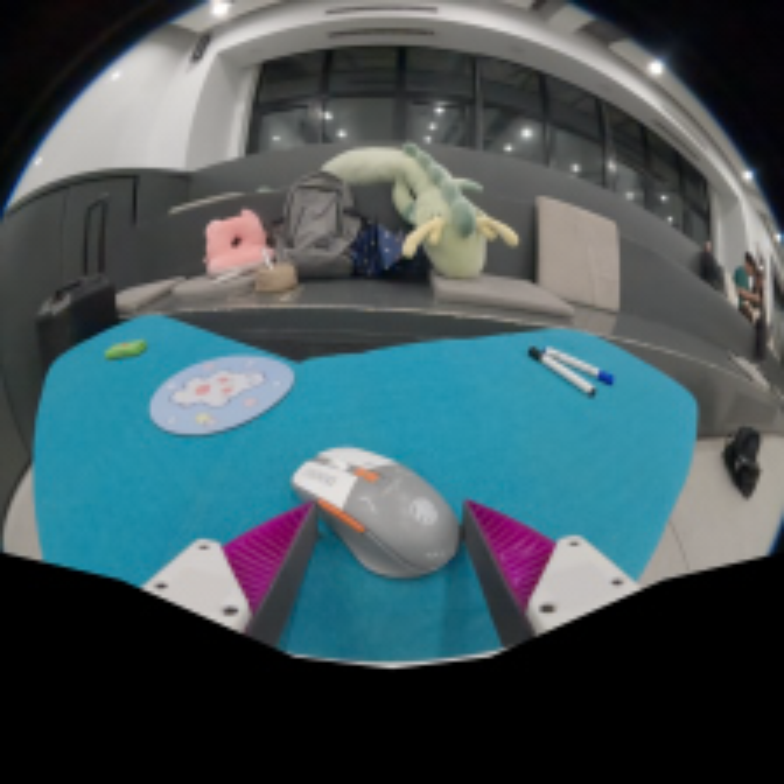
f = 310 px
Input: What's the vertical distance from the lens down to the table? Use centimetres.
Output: It's 18.1 cm up.
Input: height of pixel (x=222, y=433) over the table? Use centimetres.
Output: It's 0.0 cm up.
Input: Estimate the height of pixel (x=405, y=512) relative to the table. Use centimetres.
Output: It's 3.8 cm up.
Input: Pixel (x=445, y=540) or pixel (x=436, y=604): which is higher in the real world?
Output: It's pixel (x=445, y=540).
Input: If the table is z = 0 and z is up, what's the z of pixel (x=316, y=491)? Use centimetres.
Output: Its height is 3.1 cm.
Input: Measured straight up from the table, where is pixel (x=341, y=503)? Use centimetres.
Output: Its height is 3.5 cm.
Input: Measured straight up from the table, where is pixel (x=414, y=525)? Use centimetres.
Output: Its height is 3.6 cm.
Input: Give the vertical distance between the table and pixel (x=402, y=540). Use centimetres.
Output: Its height is 3.3 cm.
